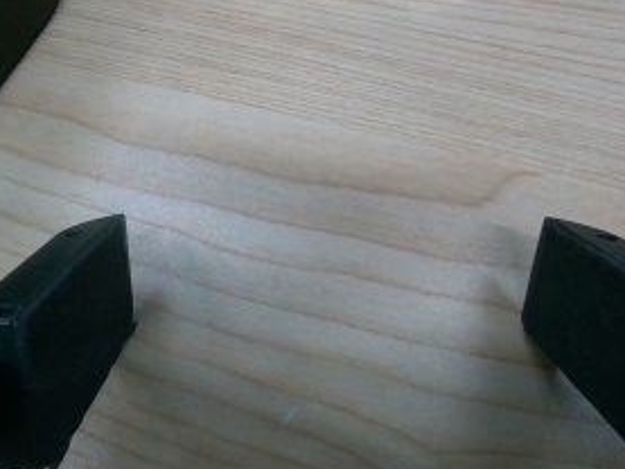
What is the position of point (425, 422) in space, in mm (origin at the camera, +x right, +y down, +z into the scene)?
(21, 35, 93)

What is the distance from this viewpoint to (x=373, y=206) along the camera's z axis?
0.372ft

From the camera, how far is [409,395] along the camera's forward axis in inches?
3.76

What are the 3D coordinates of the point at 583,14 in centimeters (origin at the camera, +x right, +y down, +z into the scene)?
(7.8, -6.4, 14.5)

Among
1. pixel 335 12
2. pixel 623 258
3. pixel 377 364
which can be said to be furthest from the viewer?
pixel 335 12

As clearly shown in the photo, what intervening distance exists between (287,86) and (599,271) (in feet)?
0.277

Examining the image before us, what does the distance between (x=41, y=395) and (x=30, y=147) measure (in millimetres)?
77

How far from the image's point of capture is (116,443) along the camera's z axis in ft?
0.289

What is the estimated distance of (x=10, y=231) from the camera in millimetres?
105

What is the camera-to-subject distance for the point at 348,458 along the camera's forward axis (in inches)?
3.54

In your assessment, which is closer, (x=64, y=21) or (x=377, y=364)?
(x=377, y=364)

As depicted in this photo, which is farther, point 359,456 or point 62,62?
point 62,62

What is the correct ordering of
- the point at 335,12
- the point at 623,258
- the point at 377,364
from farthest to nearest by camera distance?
the point at 335,12 > the point at 377,364 > the point at 623,258

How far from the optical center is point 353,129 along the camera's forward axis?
12.3cm

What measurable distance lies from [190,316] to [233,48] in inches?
3.00

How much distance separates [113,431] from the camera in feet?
0.292

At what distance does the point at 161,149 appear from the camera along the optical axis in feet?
0.384

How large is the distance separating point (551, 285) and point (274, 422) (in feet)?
0.179

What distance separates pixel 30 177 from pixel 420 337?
96 mm

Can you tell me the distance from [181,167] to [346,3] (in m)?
0.072

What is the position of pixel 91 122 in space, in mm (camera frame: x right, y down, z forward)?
(-56, -28, 120)

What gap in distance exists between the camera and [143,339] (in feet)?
0.317
